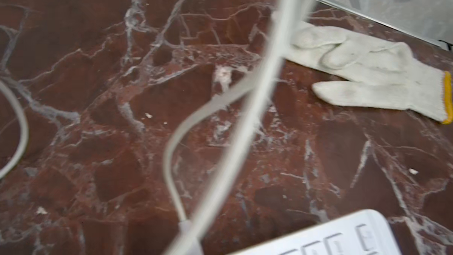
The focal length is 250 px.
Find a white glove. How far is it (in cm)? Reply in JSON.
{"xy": [395, 83], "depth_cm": 27.6}
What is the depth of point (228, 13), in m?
0.297
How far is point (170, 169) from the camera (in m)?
0.201
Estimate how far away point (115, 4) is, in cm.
27.2
